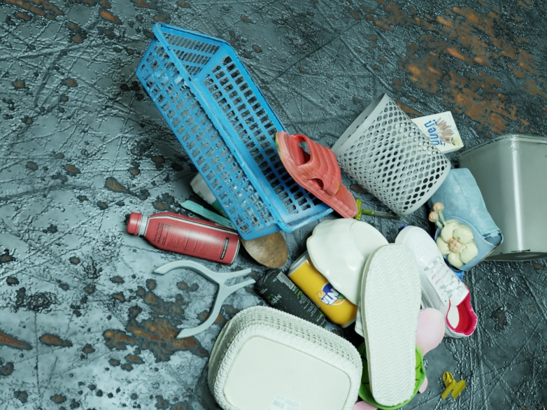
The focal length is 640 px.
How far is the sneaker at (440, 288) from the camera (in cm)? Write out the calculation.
Edge pixels: (398, 232), (471, 334)
True size across the line of sight ≈ 23.0 cm
Size in pixels = √((471 - 398)² + (334 - 232)²) = 125 px
Depth = focal length · true size / size in pixels = 640 · 23.0 / 125 = 117.8 cm
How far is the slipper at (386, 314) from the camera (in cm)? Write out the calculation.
Edge pixels: (394, 243), (382, 405)
True size across the line of sight ≈ 27.2 cm
Size in pixels = √((394 - 382)² + (405 - 243)²) = 162 px
Depth = focal length · true size / size in pixels = 640 · 27.2 / 162 = 107.5 cm
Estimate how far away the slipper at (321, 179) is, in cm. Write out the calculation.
Edge pixels: (276, 143), (356, 204)
True size across the line of sight ≈ 17.7 cm
Size in pixels = √((356 - 276)² + (204 - 143)²) = 101 px
Depth = focal length · true size / size in pixels = 640 · 17.7 / 101 = 112.2 cm
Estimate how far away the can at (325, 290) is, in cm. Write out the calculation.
Edge pixels: (294, 261), (351, 323)
True size across the line of sight ≈ 14.9 cm
Size in pixels = √((351 - 294)² + (323 - 261)²) = 84 px
Depth = focal length · true size / size in pixels = 640 · 14.9 / 84 = 113.5 cm
